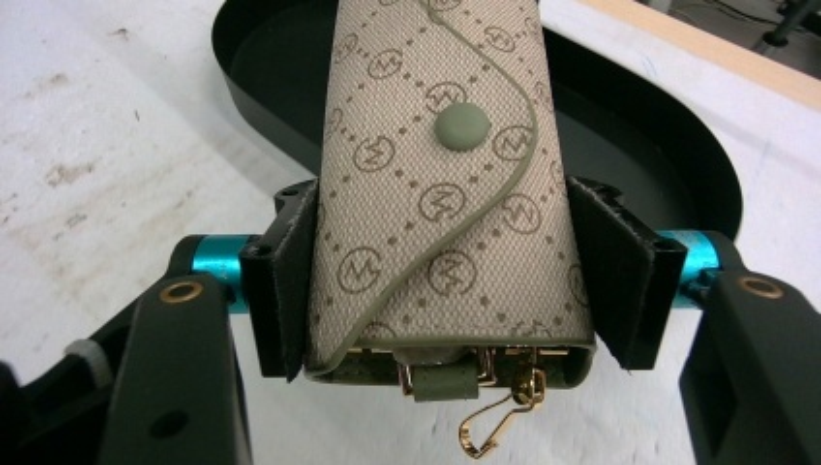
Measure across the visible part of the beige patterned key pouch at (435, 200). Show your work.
Real span ≈ 5.8 cm
Opposite edges: (320, 200), (566, 200)
Span in the image = 566 - 320 = 246 px
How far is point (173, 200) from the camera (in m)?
0.205
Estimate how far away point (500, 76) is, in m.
0.107
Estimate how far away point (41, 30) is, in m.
0.265
